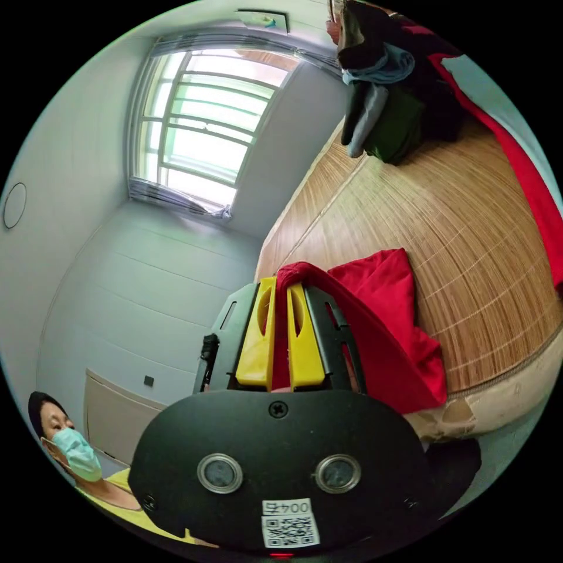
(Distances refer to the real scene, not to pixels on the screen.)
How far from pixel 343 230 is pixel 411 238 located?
28.7cm

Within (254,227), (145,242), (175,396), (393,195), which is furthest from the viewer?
(254,227)

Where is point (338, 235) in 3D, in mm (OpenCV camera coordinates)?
(215, -187, 583)

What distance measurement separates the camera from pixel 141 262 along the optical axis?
1623 mm

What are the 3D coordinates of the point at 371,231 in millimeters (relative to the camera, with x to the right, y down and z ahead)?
(265, -158, 428)

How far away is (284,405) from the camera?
0.047m

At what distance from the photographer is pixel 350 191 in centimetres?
58.3

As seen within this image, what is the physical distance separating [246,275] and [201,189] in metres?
1.520

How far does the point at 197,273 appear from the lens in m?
2.019

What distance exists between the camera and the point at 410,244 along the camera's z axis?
297 mm

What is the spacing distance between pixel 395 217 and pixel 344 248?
203 mm

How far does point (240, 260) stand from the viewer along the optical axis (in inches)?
98.00

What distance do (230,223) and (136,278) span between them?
1646mm

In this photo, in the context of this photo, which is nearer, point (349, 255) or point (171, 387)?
point (349, 255)

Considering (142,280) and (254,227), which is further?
(254,227)

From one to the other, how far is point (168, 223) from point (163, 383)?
2.150 meters

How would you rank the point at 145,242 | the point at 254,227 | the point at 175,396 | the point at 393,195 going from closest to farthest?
the point at 393,195 → the point at 175,396 → the point at 145,242 → the point at 254,227

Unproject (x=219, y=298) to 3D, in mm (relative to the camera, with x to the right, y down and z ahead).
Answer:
(-819, 172, 2051)

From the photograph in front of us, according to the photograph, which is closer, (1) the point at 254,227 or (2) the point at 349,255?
(2) the point at 349,255

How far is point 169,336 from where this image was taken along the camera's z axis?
1.492 metres

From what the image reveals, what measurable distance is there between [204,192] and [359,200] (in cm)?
244.0

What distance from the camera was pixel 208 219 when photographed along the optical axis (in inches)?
95.22

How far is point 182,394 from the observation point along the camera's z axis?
4.152 feet
